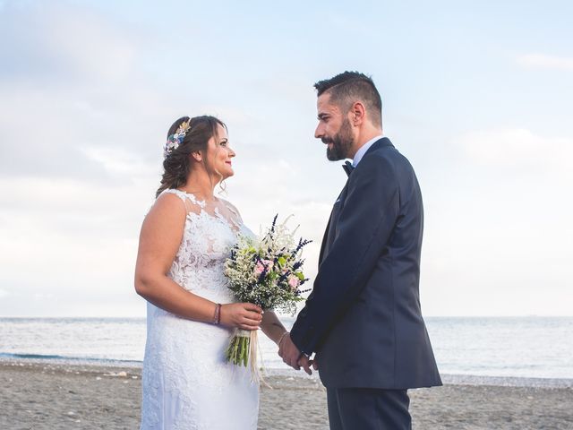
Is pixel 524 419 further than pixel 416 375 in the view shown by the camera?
Yes

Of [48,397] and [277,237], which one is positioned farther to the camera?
[48,397]

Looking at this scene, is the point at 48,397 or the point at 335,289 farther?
the point at 48,397

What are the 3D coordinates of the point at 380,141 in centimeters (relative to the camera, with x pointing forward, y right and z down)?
(369, 48, -37)

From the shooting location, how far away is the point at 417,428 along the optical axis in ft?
31.4

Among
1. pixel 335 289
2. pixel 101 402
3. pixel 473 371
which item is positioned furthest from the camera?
pixel 473 371

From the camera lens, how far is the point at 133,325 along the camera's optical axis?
3125 inches

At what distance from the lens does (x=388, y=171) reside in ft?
11.4

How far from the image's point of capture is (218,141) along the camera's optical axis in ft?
13.0

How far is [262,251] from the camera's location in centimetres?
369

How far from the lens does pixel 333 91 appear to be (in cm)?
386

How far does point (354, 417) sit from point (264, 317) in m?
0.83

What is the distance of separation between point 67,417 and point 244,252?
6.27 meters

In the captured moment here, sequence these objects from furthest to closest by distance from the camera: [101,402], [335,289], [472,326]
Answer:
[472,326]
[101,402]
[335,289]

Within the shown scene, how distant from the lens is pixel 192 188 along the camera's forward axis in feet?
13.0

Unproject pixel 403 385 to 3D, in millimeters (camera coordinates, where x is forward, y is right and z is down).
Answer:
(3396, 543, 792)

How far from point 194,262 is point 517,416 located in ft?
28.6

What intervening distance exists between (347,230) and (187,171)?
105 centimetres

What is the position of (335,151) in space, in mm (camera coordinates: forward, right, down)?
(3789, 253, -327)

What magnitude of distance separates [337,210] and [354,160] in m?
0.27

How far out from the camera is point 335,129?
3.79m

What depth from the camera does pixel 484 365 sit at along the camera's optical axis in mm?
28984

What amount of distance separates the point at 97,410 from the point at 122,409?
1.22ft
